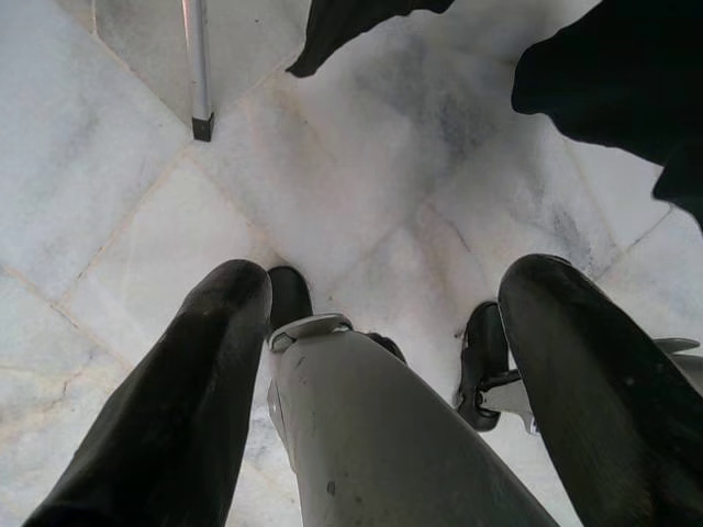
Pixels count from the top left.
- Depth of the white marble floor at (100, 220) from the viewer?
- ~58.5 cm
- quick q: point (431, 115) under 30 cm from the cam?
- no
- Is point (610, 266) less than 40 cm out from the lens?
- no
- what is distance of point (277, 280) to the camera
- ~61.6 cm
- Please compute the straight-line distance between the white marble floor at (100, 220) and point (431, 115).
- ~47.4 cm
